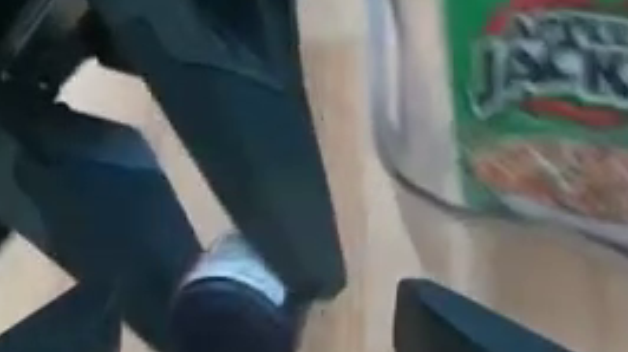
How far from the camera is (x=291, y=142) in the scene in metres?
0.127

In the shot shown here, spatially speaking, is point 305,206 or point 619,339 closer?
point 305,206

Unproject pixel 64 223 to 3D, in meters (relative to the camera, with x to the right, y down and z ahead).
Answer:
(-0.046, 0.009, 0.137)

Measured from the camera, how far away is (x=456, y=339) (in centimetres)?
8.9

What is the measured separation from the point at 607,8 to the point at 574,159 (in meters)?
0.055

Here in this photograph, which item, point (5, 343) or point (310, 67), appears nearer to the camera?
point (5, 343)

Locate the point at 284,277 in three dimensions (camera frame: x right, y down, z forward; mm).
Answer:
(-5, 16, 121)

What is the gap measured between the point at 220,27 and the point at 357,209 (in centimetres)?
17.5

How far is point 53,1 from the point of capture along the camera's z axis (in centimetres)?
15.4

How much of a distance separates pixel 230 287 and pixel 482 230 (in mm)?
184

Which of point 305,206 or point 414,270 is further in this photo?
point 414,270

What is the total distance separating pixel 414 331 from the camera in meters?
0.102

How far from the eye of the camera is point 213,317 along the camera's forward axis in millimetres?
119

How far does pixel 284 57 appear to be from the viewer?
5.60 inches

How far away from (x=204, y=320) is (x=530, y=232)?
187mm

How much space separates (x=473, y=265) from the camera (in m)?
0.278

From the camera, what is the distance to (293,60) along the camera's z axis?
145 millimetres

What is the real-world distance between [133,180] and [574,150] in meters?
0.150

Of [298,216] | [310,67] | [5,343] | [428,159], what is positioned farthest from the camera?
[310,67]

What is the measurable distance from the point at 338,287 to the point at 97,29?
0.085 metres

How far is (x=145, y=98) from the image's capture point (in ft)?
1.250

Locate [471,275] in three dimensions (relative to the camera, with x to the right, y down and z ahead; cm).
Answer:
(5.3, 3.4, 27.6)

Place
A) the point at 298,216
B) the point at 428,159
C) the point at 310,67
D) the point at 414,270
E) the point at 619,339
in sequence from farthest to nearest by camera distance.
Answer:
the point at 310,67 > the point at 428,159 > the point at 414,270 > the point at 619,339 > the point at 298,216
